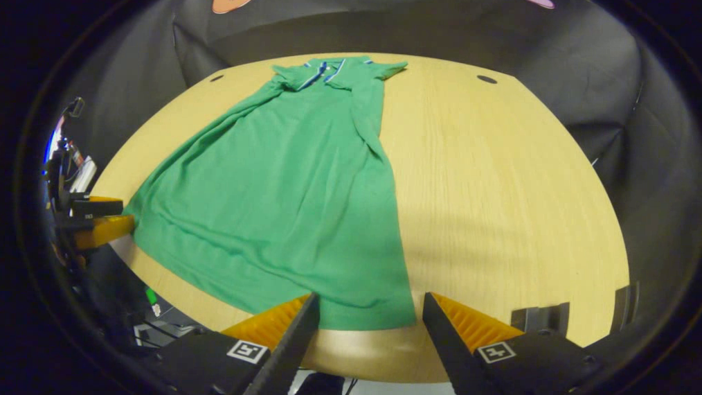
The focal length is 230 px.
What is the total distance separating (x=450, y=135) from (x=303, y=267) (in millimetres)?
236

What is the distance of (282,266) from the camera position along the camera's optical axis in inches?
6.19

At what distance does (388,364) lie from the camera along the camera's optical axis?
0.344 ft

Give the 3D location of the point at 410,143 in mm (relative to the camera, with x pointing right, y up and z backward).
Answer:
(67, 70, -240)

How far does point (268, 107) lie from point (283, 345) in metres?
0.353

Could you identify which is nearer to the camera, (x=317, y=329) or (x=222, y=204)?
(x=317, y=329)

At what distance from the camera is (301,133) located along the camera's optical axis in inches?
10.21

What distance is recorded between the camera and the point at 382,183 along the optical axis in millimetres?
204

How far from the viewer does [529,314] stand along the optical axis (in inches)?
3.82

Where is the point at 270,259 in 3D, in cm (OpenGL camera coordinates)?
(-6.5, -5.5, -16.1)

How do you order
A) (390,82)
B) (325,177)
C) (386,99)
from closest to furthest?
(325,177), (386,99), (390,82)

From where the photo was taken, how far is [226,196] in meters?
0.206

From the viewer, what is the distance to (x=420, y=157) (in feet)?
0.737

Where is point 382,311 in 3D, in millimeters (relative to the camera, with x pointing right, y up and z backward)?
(20, -88, -132)

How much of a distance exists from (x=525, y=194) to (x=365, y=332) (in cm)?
21.7

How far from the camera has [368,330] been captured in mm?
123

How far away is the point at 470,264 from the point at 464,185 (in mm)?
90

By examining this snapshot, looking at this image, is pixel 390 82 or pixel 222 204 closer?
pixel 222 204

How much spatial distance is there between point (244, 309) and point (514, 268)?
0.721ft

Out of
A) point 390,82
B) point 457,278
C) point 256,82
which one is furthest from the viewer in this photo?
point 256,82

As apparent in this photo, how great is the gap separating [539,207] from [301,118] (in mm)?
318

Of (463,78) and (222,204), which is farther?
(463,78)

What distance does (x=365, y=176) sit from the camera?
0.690 ft
